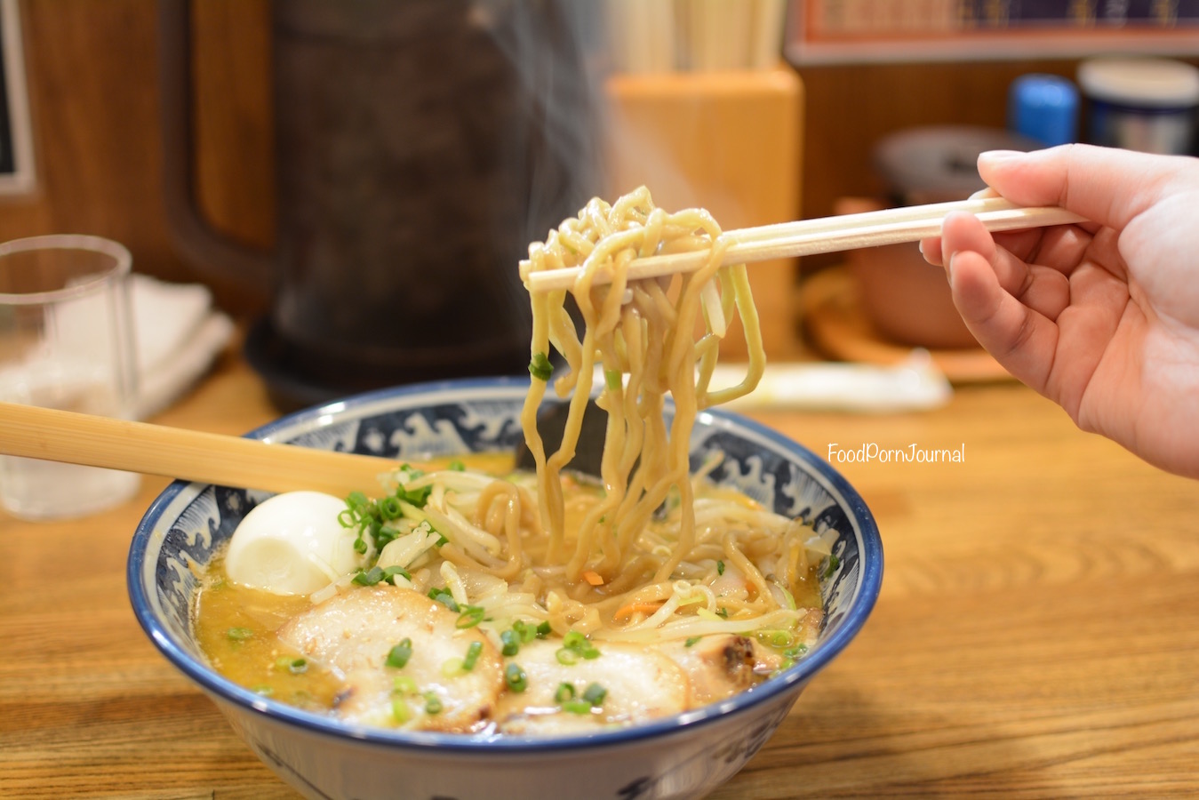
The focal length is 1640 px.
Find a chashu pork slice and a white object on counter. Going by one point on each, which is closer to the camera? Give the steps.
Chashu pork slice: pixel (422, 676), depth ≈ 43.3 cm
White object on counter: pixel (843, 385), depth ≈ 67.2 cm
Depths: 43.3 < 67.2
Answer: chashu pork slice
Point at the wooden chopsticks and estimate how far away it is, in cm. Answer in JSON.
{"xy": [823, 240], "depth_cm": 45.6}
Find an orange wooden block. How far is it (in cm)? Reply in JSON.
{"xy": [718, 164], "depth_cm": 67.9}
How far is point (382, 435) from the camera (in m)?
0.531
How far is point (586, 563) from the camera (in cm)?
49.2
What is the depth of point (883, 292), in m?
0.709
